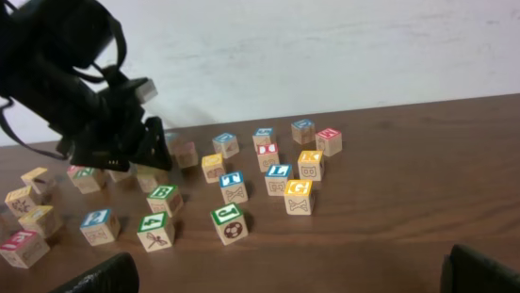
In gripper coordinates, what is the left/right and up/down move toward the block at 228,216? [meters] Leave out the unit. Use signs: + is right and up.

[-0.063, -0.115]

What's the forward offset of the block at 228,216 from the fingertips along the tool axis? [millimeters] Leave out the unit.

206

